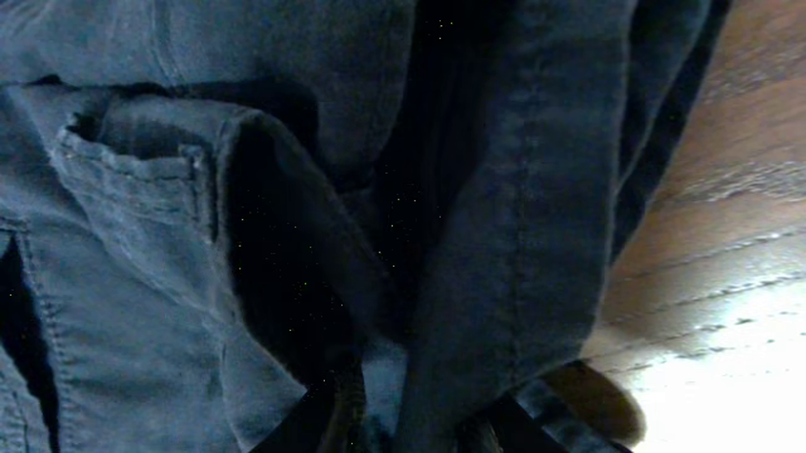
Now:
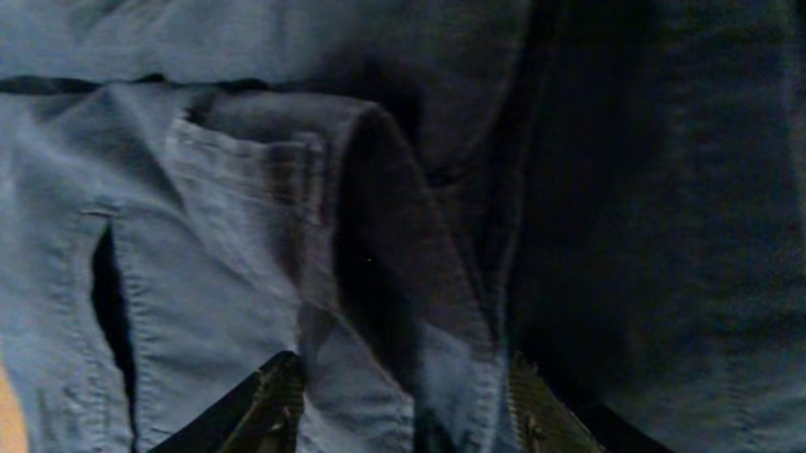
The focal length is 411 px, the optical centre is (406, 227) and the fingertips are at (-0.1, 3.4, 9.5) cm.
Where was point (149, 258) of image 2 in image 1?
[61, 275]
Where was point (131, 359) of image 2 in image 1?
[52, 384]
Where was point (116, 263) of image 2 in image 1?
[26, 282]
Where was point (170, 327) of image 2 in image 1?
[90, 348]
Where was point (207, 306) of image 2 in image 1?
[128, 323]
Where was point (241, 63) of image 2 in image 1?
[129, 64]
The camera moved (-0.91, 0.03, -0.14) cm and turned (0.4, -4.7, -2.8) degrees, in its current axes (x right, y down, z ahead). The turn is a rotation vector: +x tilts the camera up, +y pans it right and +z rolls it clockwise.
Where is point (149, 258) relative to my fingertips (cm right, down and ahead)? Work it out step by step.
Match in image 1: (61, 275)
Lens distortion: small
With the camera's turn undone = (61, 275) rotated by (-0.4, 4.7, 2.8) degrees = (113, 260)
Shift in x = 113 - 149 = -36 px
Pixels from centre = 113 - 406 = -293 px
Depth = (focal length * move right - pixels from centre * move ahead) / shift = (411 * (-0.91) - (-293) * (-0.14)) / (-36) = (-374.01 - 41.02) / (-36) = -415.03 / (-36) = 11.5 cm
Right of the camera = (x - centre x) * depth / focal length = (149 - 406) * 11.5 / 411 = -7.2 cm
Down from the camera = (y - centre y) * depth / focal length = (258 - 227) * 11.5 / 411 = 0.9 cm
From the fingertips = (right, down, depth) - fingertips = (-7.2, 0.9, 11.5) - (-0.1, 3.4, 9.5) = (-7.1, -2.5, 2.0) cm
Between the fingers? no
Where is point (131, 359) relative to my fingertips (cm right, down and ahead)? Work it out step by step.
Match in image 1: (52, 384)
Lens distortion: small
With the camera's turn undone = (52, 384) rotated by (-0.4, 4.7, 2.8) degrees = (100, 362)
Shift in x = 100 - 131 = -31 px
Pixels from centre = 100 - 406 = -306 px
Depth = (focal length * move right - pixels from centre * move ahead) / shift = (411 * (-0.91) - (-306) * (-0.14)) / (-31) = (-374.01 - 42.84) / (-31) = -416.85 / (-31) = 13.4 cm
Right of the camera ~ -9.1 cm
Down from the camera ~ 4.4 cm
From the fingertips = (right, down, depth) - fingertips = (-9.1, 4.4, 13.4) - (-0.1, 3.4, 9.5) = (-9.0, 1.0, 3.9) cm
Between the fingers? no
